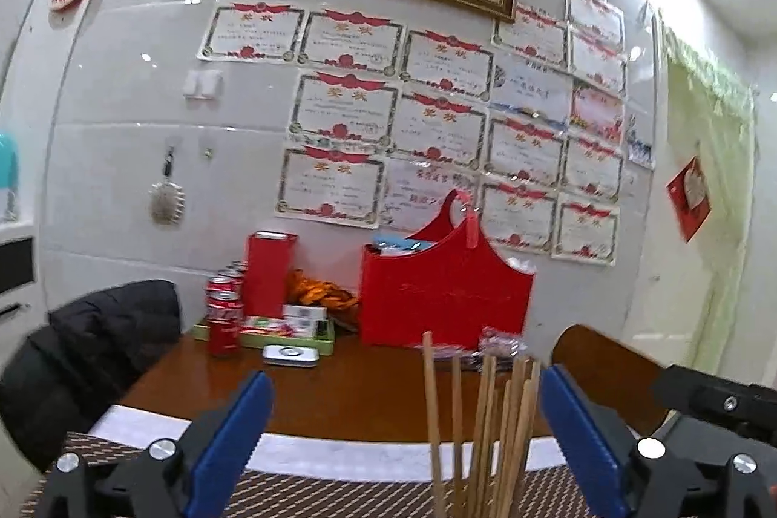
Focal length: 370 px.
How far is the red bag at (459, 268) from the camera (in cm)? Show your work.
True span ≈ 37.8 cm
Opposite edges: (362, 265), (522, 271)
Span in pixels = sqrt((522 - 362)^2 + (271 - 265)^2) = 160 px
Distance = focal length * true span / span in pixels = 370 * 37.8 / 160 = 87.4 cm
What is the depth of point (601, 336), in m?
0.894
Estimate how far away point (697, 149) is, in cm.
132.6
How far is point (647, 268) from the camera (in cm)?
122.9
